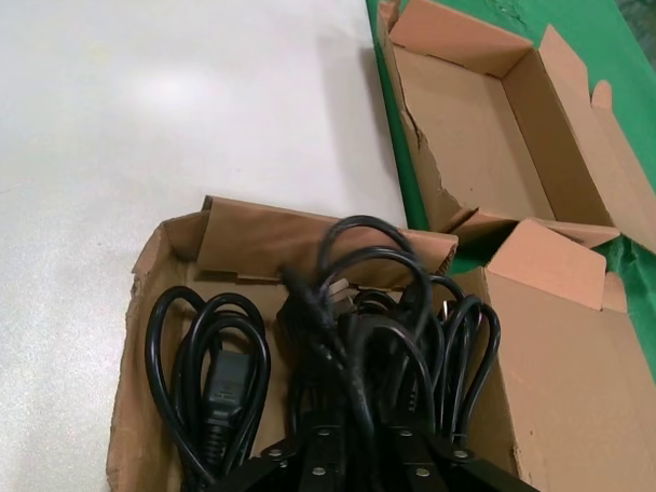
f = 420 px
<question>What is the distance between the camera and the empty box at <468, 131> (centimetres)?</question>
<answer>44.1 centimetres</answer>
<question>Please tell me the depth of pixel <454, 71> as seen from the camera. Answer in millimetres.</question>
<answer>476 millimetres</answer>
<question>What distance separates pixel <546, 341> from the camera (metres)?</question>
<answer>0.337 metres</answer>
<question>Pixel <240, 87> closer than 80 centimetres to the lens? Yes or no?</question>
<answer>yes</answer>
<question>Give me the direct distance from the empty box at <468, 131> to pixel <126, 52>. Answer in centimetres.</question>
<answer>32.4 centimetres</answer>
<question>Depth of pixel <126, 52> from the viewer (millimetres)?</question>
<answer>324 millimetres</answer>
